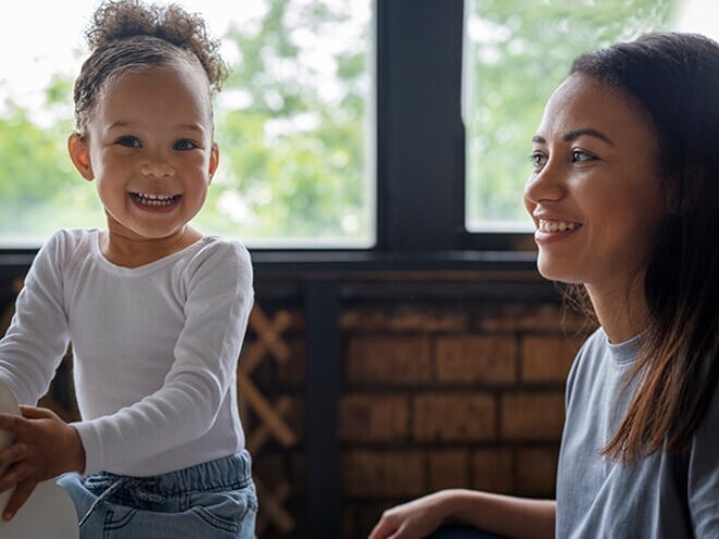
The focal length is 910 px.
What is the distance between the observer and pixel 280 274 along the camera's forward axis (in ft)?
8.17

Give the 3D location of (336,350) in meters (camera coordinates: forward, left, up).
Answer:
(2.54, 0.07, -0.23)

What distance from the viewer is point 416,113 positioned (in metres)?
2.58

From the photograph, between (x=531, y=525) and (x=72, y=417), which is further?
(x=72, y=417)

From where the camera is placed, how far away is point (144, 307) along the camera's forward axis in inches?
40.0

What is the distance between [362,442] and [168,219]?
170cm

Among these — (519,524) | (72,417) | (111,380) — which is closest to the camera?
(111,380)

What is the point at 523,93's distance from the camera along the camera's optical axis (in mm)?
2582

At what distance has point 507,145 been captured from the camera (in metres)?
2.60

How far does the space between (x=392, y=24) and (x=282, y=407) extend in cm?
113

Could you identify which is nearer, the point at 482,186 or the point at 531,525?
the point at 531,525

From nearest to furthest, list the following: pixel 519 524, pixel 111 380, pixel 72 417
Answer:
pixel 111 380, pixel 519 524, pixel 72 417

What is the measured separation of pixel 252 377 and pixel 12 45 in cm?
107

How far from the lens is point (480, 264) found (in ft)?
8.35

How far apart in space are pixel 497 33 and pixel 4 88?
134cm

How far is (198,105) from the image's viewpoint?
3.29 ft

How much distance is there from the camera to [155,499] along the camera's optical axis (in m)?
1.00

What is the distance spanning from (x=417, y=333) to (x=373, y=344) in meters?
0.13

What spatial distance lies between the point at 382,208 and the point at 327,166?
203 mm

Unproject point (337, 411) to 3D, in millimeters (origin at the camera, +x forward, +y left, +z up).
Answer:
(2547, 63, -398)

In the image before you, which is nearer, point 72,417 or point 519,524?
point 519,524

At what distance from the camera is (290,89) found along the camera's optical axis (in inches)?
99.6

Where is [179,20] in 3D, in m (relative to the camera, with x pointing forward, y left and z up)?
(1.05, 0.21, 0.29)
